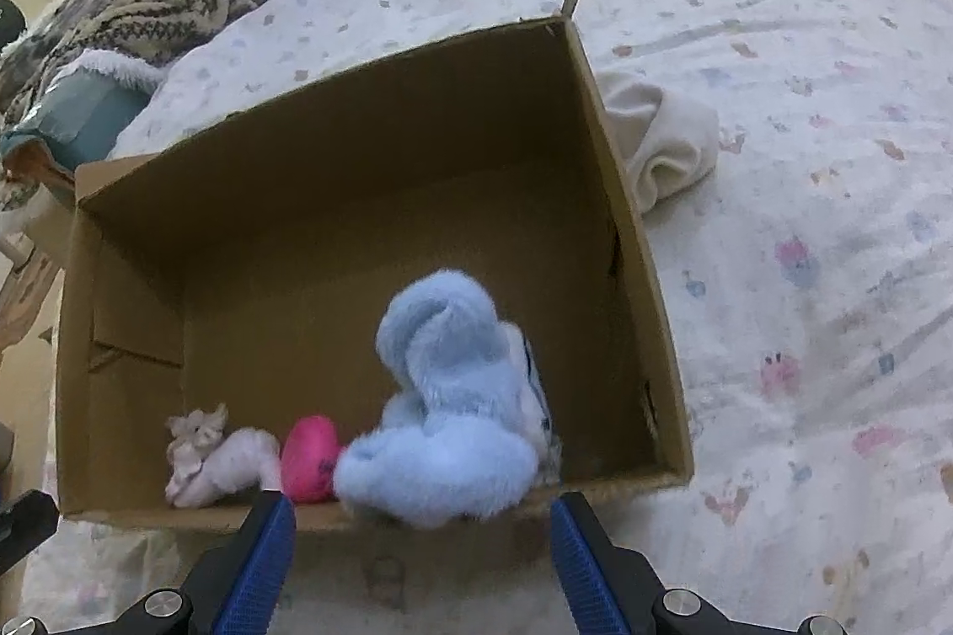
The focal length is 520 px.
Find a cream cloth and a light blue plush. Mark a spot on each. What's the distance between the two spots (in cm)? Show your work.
Cream cloth: at (661, 132), depth ≈ 24.7 cm
Light blue plush: at (442, 420), depth ≈ 15.7 cm
Gap across the image ≈ 19.6 cm
Depth gap = 24.7 - 15.7 = 9.0 cm
Distance = √(gap across the image² + depth gap²) = √(19.6² + 9.0²) = 21.6 cm
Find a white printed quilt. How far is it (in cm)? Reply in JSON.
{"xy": [851, 208], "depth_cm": 22.3}
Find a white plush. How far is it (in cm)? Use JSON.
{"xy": [219, 454], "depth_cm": 26.7}
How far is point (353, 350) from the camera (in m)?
0.286
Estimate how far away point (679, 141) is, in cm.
24.4
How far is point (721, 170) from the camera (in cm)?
27.7
